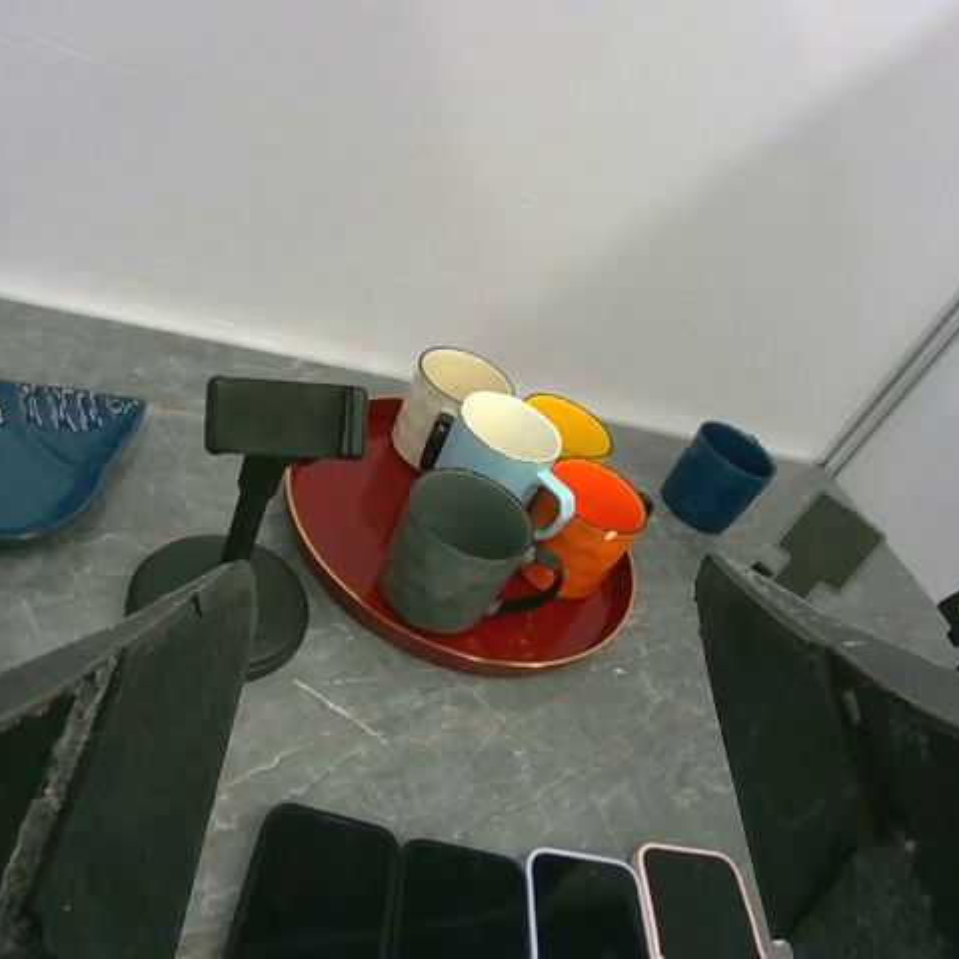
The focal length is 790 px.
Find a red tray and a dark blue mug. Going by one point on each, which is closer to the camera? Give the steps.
Red tray: pixel (346, 504), depth: about 62.5 cm
Dark blue mug: pixel (724, 468), depth: about 76.5 cm
Compare the depths: 62.5 < 76.5
Closer: red tray
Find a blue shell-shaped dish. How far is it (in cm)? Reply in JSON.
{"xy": [14, 458], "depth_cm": 51.5}
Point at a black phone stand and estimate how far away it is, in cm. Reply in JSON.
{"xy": [240, 404], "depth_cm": 36.2}
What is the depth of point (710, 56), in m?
0.697
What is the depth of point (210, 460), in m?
0.606
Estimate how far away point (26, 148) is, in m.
0.613
